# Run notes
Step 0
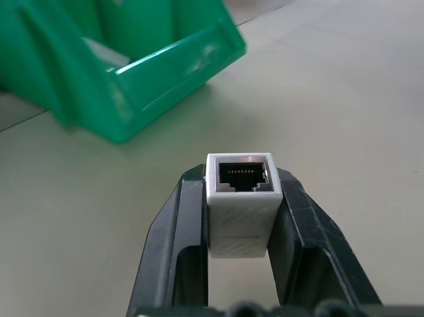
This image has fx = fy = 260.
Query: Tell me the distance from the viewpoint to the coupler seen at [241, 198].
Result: 6.8 cm
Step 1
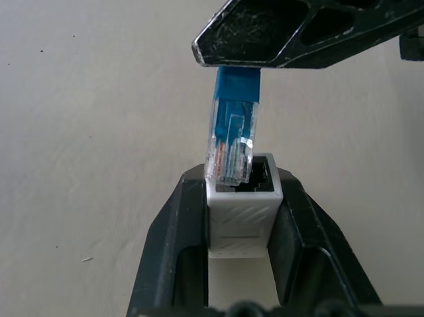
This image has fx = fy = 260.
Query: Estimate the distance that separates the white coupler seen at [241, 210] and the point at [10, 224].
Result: 8.4 cm
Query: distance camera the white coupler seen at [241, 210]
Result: 7.1 cm
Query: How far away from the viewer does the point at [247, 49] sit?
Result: 6.3 cm
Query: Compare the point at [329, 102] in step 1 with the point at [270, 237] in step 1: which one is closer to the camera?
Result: The point at [270, 237] in step 1
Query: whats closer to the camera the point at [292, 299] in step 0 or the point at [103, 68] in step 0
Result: The point at [292, 299] in step 0
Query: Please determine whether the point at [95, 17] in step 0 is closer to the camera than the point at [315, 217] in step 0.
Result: No
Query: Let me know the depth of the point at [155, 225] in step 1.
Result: 6.4 cm
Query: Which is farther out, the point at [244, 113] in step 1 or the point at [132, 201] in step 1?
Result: The point at [132, 201] in step 1
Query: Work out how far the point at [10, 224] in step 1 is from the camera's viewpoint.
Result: 9.3 cm
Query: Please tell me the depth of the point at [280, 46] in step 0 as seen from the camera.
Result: 26.6 cm
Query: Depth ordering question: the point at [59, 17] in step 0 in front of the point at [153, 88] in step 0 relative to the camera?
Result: Yes
